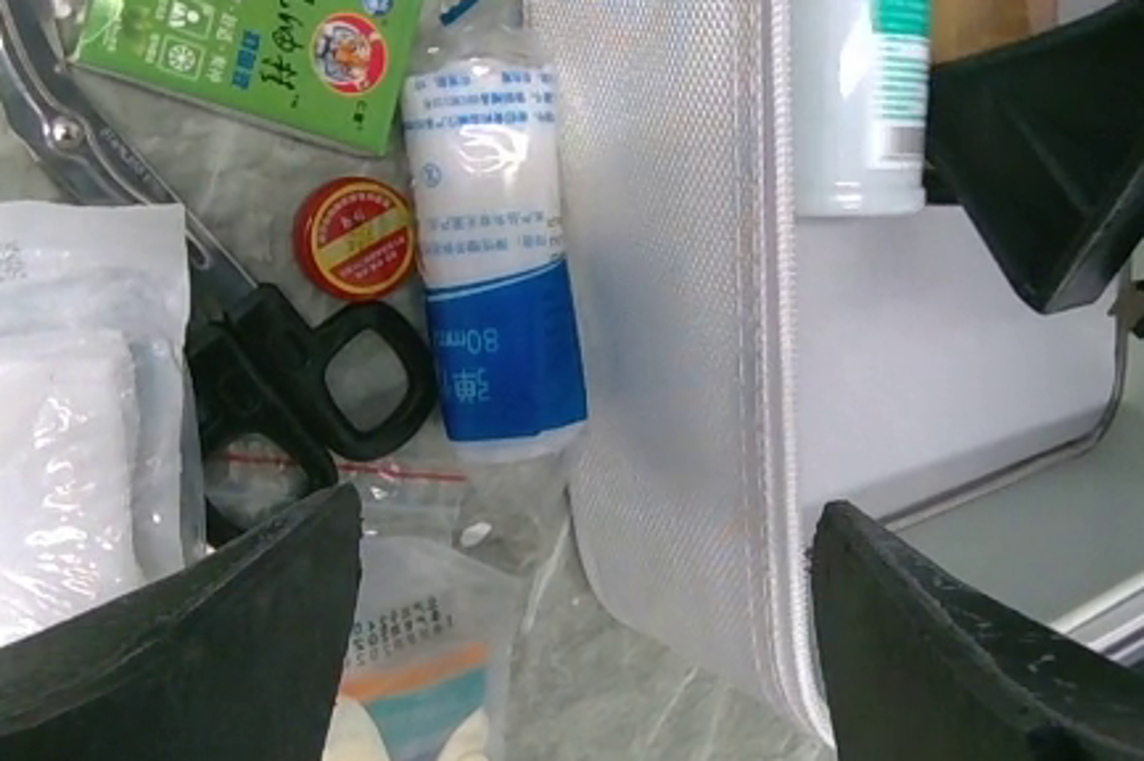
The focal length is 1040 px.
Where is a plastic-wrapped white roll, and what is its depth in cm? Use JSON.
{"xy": [479, 109], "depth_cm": 20.8}
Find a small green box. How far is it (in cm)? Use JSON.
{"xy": [220, 6], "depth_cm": 18.4}
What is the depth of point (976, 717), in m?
0.080
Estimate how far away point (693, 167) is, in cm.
19.3
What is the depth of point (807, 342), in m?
0.301
